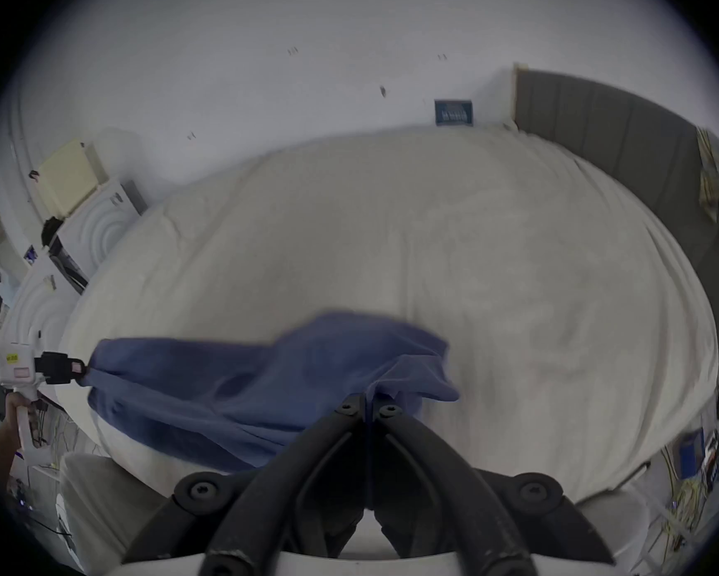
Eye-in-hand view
closest to cam between the spot at pixel (x=358, y=259) and the spot at pixel (x=386, y=295)? -> the spot at pixel (x=386, y=295)
Of the spot at pixel (x=339, y=157) and the spot at pixel (x=183, y=288), which has the smaller depth? -> the spot at pixel (x=183, y=288)
Figure out whether the spot at pixel (x=505, y=151) or the spot at pixel (x=556, y=243) is nearer the camera. -> the spot at pixel (x=556, y=243)
What distance is the spot at pixel (x=308, y=256) from the camera at (m)? -> ~0.339 metres
how far is it the spot at pixel (x=386, y=295) to the spot at pixel (x=358, y=259)
Give it in m. -> ~0.074 metres
distance from the spot at pixel (x=308, y=256) to the spot at pixel (x=339, y=157) (m)? -> ~0.433 metres
